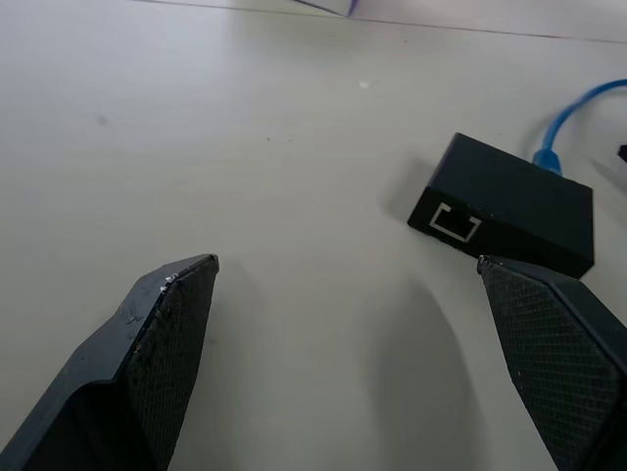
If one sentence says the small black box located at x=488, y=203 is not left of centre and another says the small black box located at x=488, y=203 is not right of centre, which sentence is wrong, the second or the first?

The second

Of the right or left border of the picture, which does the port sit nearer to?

Right

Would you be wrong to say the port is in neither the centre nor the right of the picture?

Yes

